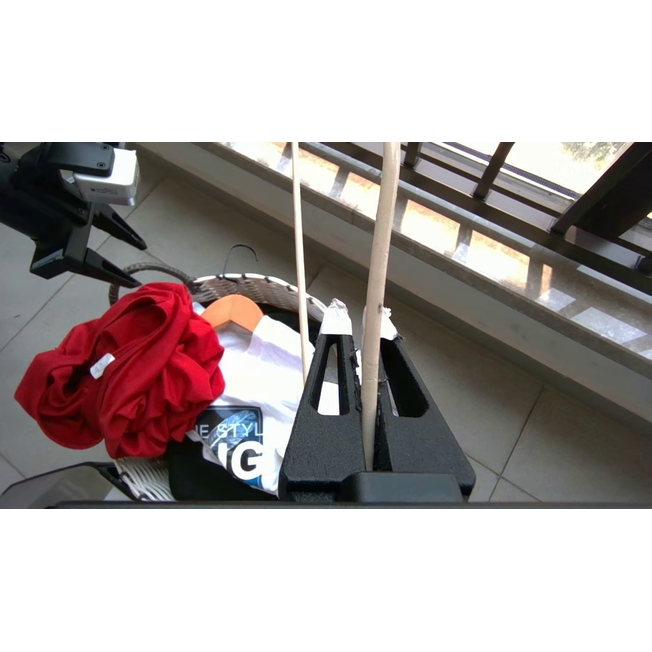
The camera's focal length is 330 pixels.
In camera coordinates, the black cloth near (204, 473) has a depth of 0.44 m.
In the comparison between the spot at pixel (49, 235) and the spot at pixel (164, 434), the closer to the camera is the spot at pixel (49, 235).
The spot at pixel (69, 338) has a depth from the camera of 0.43 m.
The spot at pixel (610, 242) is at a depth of 0.48 m.
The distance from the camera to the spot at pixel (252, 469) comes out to 0.40 m.
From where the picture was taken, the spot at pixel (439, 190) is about 0.54 m away.
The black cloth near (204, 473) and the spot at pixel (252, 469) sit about 0.08 m from each other.
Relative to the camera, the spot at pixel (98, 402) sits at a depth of 0.38 m.
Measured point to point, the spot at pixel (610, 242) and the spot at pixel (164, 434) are 0.66 m apart.
